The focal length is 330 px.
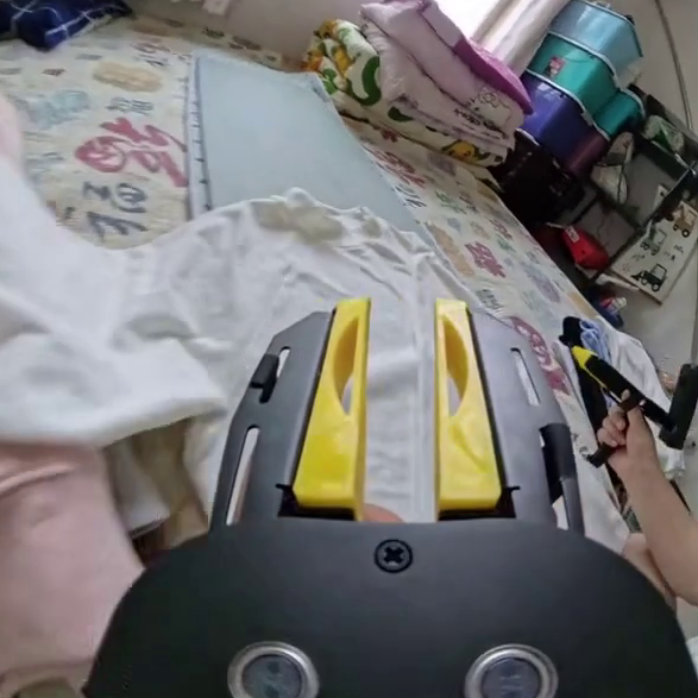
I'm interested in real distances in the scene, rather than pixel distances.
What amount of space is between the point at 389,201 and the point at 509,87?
3.364ft

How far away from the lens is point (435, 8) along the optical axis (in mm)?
745

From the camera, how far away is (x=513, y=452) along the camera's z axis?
6.9cm

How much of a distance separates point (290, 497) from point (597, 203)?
2948 mm

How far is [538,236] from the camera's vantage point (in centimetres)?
200.5

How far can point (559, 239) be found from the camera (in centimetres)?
191.3

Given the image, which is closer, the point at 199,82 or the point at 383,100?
the point at 199,82

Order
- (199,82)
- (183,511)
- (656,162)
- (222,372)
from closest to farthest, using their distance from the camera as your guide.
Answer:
1. (183,511)
2. (222,372)
3. (199,82)
4. (656,162)

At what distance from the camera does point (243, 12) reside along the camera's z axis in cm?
109.3

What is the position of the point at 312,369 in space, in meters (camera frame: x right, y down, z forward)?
(-0.010, 0.006, 0.094)

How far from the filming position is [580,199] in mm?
2015

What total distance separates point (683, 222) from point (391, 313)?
2.469 meters

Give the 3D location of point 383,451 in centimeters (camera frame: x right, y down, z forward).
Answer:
(3.5, 11.2, 35.9)

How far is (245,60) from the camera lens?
106.1 centimetres

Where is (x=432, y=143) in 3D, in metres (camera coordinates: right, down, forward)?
(0.352, -0.907, 1.264)

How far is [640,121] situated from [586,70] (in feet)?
2.007

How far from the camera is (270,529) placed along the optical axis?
5.7 cm

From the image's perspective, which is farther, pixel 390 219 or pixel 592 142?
pixel 592 142

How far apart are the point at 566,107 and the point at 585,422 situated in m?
1.868

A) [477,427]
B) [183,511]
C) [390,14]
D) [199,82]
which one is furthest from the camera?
[390,14]

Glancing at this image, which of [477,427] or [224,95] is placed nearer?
[477,427]

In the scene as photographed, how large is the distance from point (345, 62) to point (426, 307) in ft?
3.832

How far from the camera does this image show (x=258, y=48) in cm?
124.6
